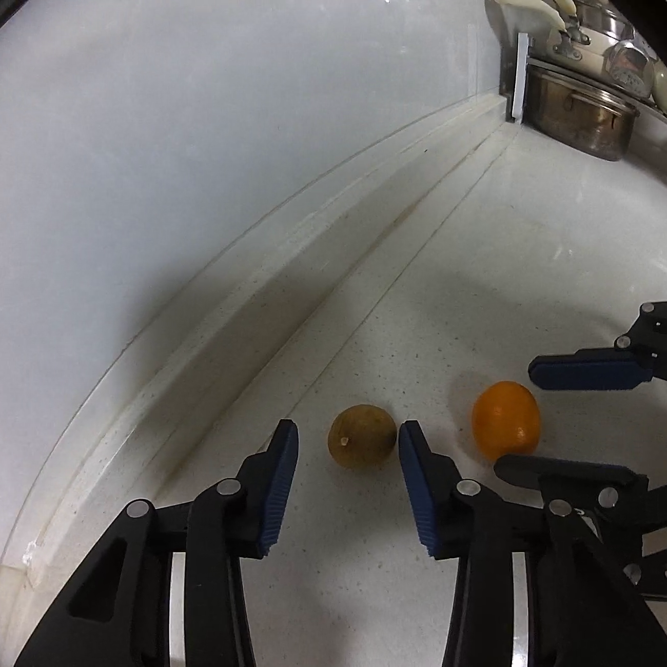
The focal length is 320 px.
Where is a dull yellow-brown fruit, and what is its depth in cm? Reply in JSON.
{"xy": [364, 431], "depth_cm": 11.7}
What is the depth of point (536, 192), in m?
0.234
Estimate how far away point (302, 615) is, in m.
0.096
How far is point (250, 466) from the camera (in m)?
0.088
